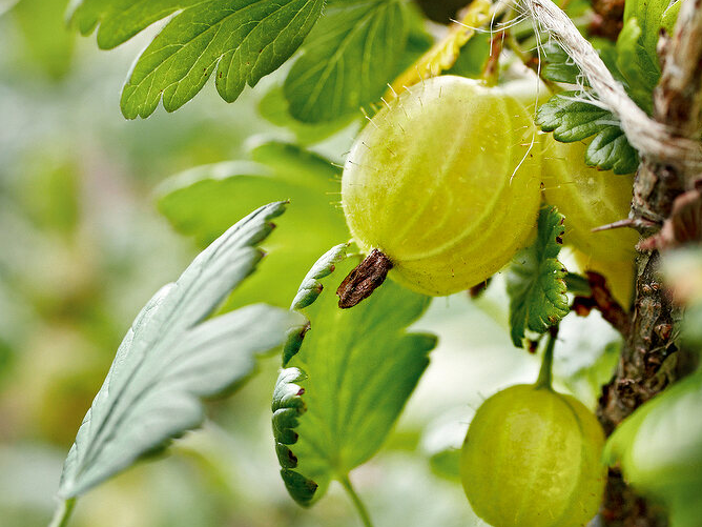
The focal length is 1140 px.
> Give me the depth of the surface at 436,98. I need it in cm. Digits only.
11.0
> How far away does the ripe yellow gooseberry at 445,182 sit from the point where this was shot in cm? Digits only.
10.8
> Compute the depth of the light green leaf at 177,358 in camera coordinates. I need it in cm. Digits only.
9.9
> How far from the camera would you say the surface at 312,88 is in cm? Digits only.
14.0
